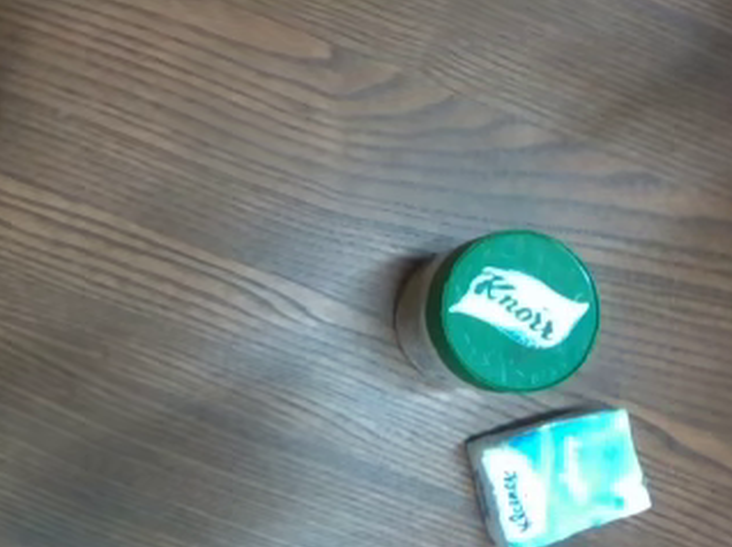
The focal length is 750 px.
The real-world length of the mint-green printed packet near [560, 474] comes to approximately 3 inches.
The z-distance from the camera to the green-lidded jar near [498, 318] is 12 inches.
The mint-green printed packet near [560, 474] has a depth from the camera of 14 inches.
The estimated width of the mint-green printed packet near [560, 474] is 2 inches.
